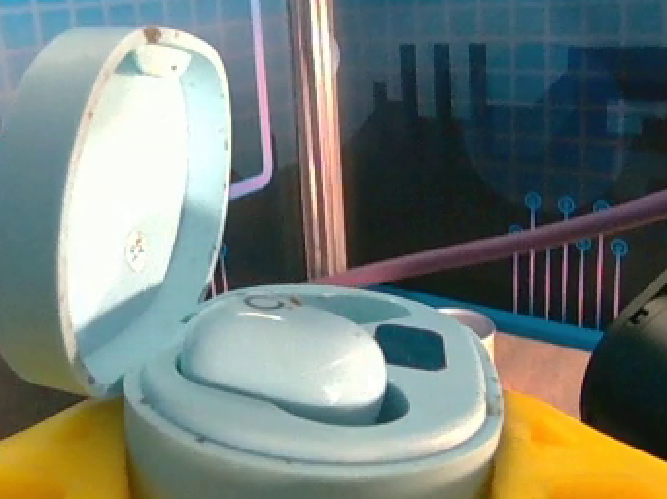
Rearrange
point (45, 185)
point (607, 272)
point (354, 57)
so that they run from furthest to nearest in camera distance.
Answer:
point (354, 57), point (607, 272), point (45, 185)

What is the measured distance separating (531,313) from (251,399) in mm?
840

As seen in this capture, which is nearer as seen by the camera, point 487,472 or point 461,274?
point 487,472

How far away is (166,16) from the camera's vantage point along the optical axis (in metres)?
0.743

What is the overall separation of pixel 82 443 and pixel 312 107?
861mm

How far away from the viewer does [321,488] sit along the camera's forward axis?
6.4 cm

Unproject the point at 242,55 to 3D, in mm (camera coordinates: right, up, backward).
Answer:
(-104, 221, -840)

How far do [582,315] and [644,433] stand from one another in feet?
2.282

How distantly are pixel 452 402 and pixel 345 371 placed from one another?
1.0 cm

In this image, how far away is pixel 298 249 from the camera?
979 millimetres

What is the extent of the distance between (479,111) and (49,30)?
0.456 metres

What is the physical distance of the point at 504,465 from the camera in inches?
2.86

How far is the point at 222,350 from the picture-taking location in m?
0.075

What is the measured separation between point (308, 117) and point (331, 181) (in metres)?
0.087

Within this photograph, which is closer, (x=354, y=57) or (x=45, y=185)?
(x=45, y=185)

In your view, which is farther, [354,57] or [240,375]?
[354,57]

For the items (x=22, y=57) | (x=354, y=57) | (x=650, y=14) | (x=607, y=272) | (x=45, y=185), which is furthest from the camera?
(x=354, y=57)

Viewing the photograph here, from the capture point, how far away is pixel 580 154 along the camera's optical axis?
0.786 meters

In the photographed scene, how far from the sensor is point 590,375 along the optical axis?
0.636 ft

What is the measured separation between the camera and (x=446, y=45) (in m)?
0.830

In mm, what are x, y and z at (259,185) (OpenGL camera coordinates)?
(-88, 77, -899)

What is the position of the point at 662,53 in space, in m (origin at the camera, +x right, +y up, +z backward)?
(0.310, 0.186, -0.710)

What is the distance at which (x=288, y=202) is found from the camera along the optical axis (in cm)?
94.9
